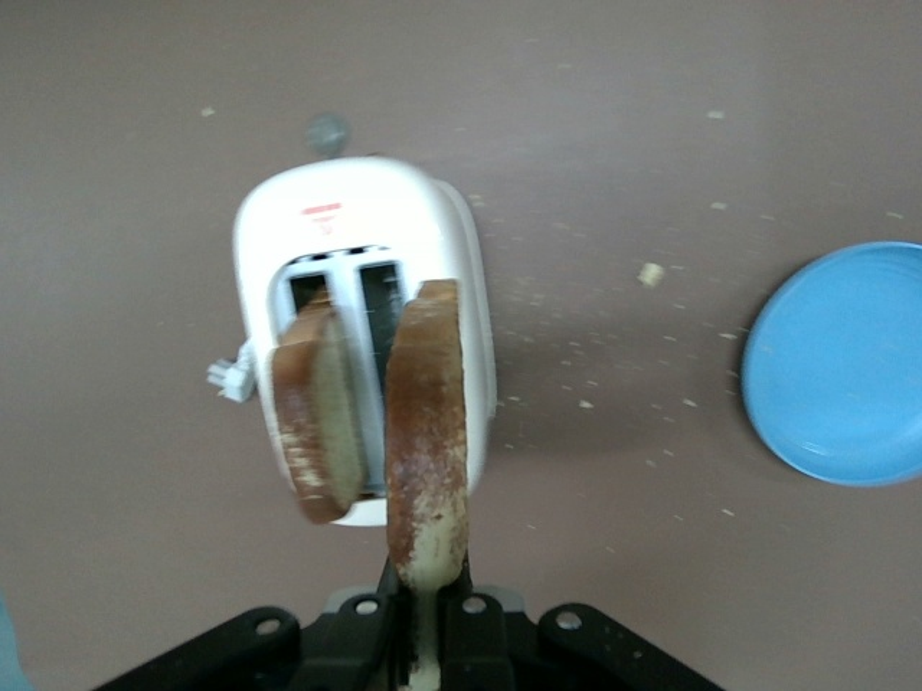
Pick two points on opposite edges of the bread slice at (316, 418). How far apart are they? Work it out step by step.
Physical size ≈ 11.0 cm
Opposite edges: (299, 313), (333, 520)
Size in pixels = √((333 − 299)² + (520 − 313)²) = 210 px
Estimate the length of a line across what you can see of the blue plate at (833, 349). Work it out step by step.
Physical size ≈ 19.0 cm
Opposite edges: (831, 254), (831, 481)
Size in pixels = 481 − 254 = 227 px
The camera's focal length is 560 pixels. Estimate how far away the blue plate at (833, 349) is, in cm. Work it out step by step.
Depth = focal length × physical size ÷ size in pixels = 560 × 19.0 ÷ 227 = 46.9 cm
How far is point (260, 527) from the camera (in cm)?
53.0
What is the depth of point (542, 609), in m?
0.528
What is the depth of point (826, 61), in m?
0.418
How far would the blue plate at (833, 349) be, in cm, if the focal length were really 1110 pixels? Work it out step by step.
Depth = focal length × physical size ÷ size in pixels = 1110 × 19.0 ÷ 227 = 92.9 cm
